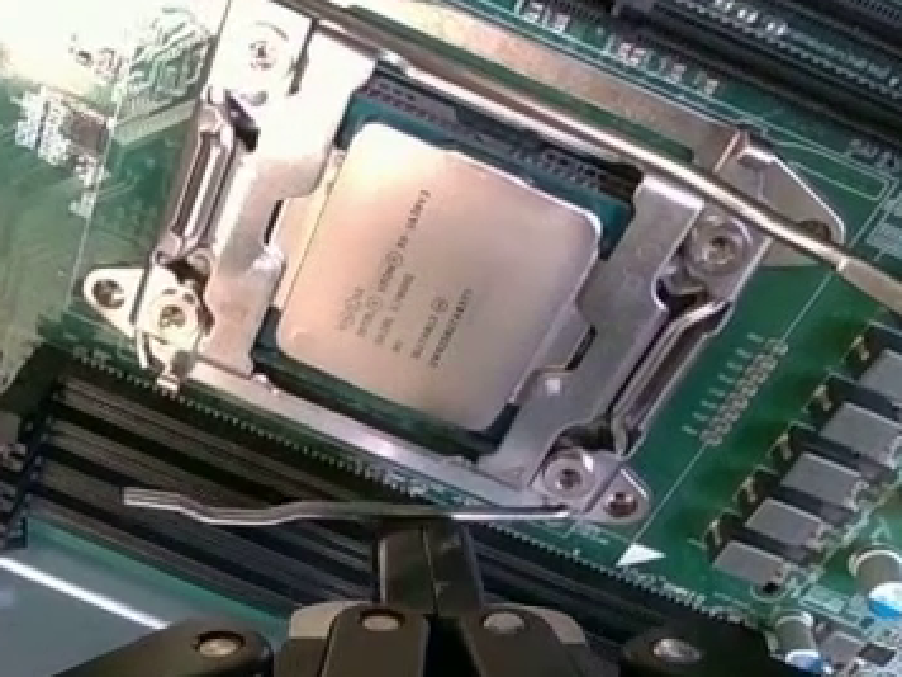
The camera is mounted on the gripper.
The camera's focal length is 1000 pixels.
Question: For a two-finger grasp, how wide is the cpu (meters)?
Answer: 0.037

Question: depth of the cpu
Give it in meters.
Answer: 0.147

